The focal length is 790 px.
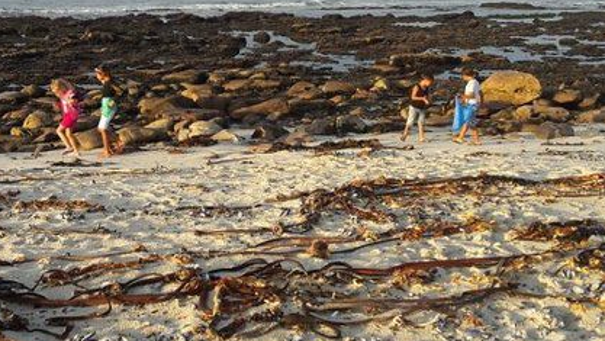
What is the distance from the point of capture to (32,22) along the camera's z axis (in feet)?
102

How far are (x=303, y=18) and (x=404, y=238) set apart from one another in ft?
94.9

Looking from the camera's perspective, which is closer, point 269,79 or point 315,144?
point 315,144

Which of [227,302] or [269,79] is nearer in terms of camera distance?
[227,302]

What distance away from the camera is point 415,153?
37.4ft

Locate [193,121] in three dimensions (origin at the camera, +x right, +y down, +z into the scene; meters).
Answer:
(-1.93, -0.88, 13.84)

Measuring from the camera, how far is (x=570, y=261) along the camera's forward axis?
253 inches

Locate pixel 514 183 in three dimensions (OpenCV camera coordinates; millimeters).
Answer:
(2350, 136, 9018)

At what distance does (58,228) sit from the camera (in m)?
7.18

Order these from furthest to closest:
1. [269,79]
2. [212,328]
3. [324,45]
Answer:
[324,45] > [269,79] > [212,328]

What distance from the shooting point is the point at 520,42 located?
27.3 m

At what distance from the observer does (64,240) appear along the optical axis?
6.82m

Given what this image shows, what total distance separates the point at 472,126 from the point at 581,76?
9.10 metres

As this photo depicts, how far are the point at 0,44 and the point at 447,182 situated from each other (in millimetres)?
20754

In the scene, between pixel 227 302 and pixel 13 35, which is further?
pixel 13 35

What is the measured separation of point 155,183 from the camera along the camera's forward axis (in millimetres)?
9200

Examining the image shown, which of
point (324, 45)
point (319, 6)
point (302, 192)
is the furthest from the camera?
point (319, 6)

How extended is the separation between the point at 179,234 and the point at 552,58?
63.6 feet

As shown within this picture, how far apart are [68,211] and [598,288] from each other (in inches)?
190

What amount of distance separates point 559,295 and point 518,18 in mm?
31483

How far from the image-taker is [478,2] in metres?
46.0

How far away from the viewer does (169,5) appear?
4387 cm

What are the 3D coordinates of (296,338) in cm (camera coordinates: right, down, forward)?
(-4, 108, 514)
